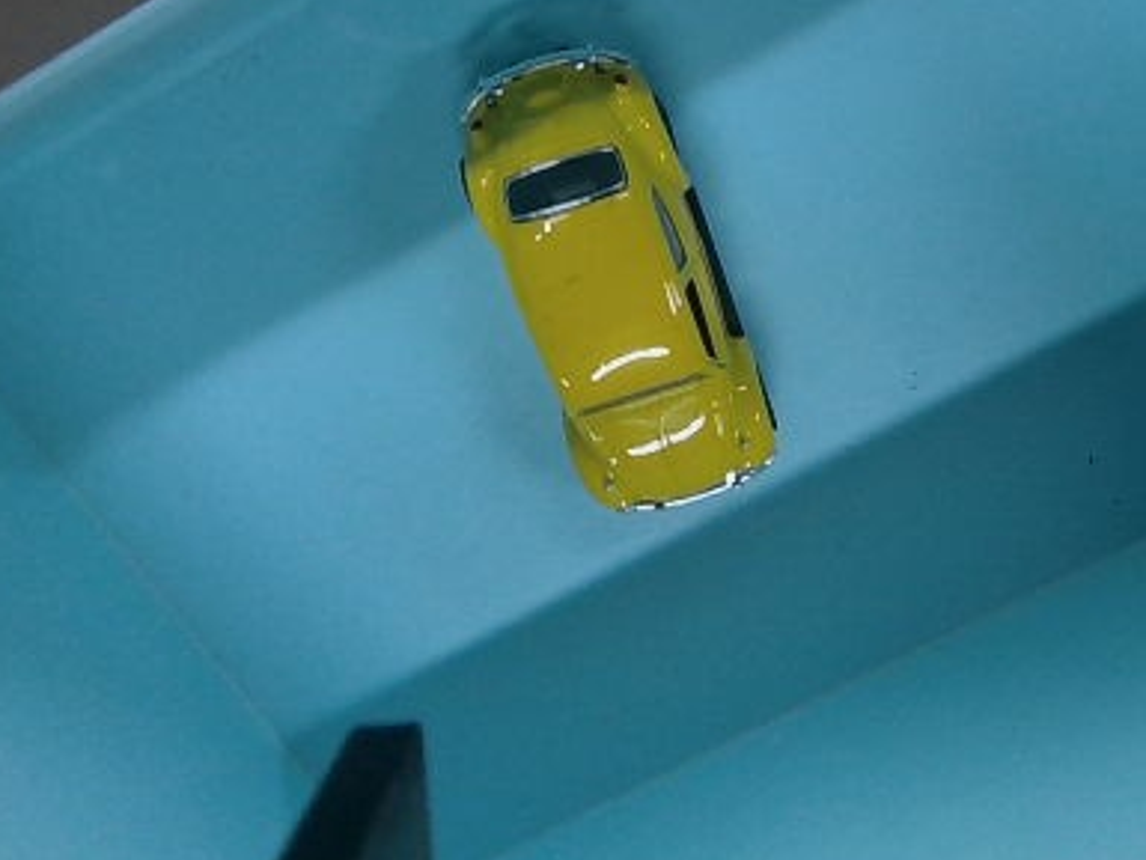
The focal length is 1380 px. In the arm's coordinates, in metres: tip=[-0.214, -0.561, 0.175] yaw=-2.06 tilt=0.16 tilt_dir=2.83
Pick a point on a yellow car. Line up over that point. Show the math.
Yellow car: pixel (578, 183)
Where the gripper would land: (761, 298)
Gap right in the picture ≈ -0.039 m
Gap up in the picture ≈ 0.038 m
Picture right, in the arm's axes = (cos(yaw), sin(yaw)) = (cos(-2.06), sin(-2.06)) = (-0.470, -0.883)
Picture up, in the arm's axes = (-sin(yaw), cos(yaw)) = (0.883, -0.470)
Move = gap right × picture right + gap up × picture up = -0.039 × (-0.470, -0.883) + 0.038 × (0.883, -0.470) = (0.052, 0.017) m
Goal = tip + move = (-0.214, -0.561) + (0.052, 0.017) = (-0.162, -0.544) m
Distance to move = √(0.052² + 0.017²) = 0.055 m
Lined up already (within 0.02 m)? 0.055 ≥ 0.02, so no
